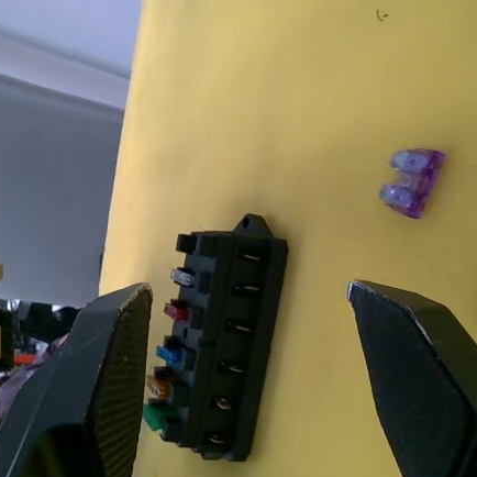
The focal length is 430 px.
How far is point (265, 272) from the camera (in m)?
0.169
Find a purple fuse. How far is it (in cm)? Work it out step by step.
Location: (417, 165)
Edges: (397, 211), (421, 149)
Size in pixels = sqrt((421 - 397)^2 + (211 - 149)^2) = 66 px
Physical size ≈ 1.7 cm
Depth = focal length * physical size / size in pixels = 430 * 1.7 / 66 = 11.1 cm
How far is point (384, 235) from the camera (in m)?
0.125
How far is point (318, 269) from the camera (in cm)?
15.4
